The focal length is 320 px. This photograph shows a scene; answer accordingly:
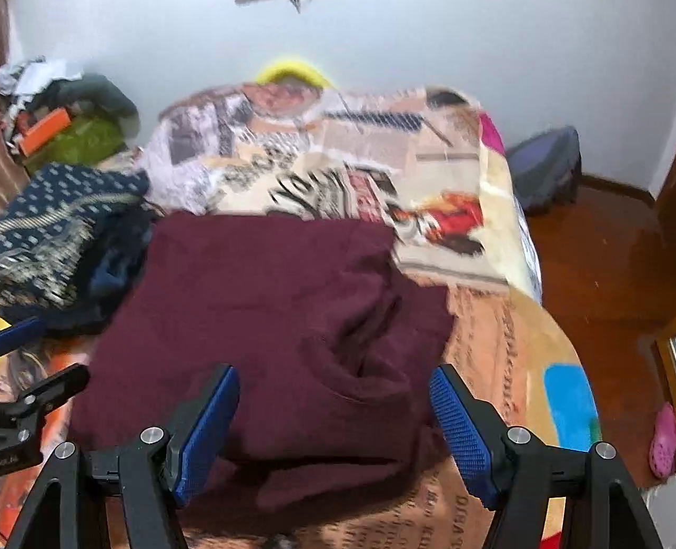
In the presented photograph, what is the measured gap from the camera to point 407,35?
1024 mm

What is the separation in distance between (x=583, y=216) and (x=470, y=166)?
1.074 metres

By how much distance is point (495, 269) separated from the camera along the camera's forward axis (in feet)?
1.355

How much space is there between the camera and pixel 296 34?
3.495ft

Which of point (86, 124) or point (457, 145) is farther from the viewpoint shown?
point (86, 124)

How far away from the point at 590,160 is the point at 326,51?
4.637ft

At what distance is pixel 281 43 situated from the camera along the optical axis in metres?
1.096

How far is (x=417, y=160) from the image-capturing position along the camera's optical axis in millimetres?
567

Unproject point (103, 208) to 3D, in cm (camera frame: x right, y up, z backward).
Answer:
(-29.6, 8.8, -32.8)

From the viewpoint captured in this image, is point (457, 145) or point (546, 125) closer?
point (457, 145)

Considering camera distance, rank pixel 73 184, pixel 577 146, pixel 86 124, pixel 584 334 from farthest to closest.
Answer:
pixel 86 124 → pixel 577 146 → pixel 584 334 → pixel 73 184

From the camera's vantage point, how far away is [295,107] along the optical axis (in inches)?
25.03

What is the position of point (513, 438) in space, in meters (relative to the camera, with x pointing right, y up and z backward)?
(0.046, -0.042, -0.067)

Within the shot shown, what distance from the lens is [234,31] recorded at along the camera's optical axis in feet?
3.430

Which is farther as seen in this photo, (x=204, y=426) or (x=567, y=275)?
(x=567, y=275)

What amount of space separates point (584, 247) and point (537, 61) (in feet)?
2.693

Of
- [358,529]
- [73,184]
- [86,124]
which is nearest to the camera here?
[358,529]

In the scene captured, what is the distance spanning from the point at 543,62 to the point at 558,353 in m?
1.394

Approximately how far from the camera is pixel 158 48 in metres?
1.069

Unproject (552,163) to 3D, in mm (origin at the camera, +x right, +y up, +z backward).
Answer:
(853, 451, -1037)

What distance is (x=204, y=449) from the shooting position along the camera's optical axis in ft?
0.240

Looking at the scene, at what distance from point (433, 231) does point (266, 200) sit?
0.768 feet

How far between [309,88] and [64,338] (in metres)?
0.715
